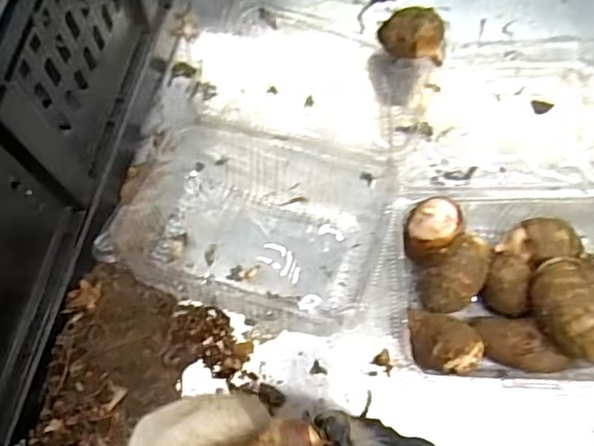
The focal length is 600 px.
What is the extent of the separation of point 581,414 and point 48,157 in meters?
0.406

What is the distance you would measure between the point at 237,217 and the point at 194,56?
0.449 feet

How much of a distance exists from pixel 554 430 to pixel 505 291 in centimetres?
11.1

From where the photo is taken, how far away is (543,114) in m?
0.504

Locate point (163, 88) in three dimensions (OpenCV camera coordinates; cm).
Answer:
(-10.7, -10.7, 48.0)

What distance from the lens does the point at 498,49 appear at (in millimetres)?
508

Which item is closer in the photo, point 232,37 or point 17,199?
point 17,199

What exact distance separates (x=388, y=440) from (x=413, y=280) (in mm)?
205

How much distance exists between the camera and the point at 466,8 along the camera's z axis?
51.6cm

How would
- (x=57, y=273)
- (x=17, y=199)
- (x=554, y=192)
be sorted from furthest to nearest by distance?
1. (x=554, y=192)
2. (x=57, y=273)
3. (x=17, y=199)

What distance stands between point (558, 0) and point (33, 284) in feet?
1.506

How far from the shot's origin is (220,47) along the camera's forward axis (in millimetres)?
493

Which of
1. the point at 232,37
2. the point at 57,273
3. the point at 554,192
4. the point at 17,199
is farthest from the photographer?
the point at 232,37

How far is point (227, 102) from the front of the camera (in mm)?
483

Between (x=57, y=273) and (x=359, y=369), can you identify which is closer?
(x=57, y=273)

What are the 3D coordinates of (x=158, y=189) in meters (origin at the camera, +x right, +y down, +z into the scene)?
(-0.107, -0.026, 0.458)

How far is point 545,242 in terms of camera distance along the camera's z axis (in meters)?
0.437

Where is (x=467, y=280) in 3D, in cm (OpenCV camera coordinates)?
(11.4, 4.0, 42.6)

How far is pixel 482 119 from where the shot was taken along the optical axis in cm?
49.9

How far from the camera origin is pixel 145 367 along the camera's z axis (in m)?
0.408

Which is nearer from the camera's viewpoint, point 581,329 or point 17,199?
point 17,199

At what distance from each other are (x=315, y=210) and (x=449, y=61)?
0.547 ft

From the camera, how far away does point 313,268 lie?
1.500 ft
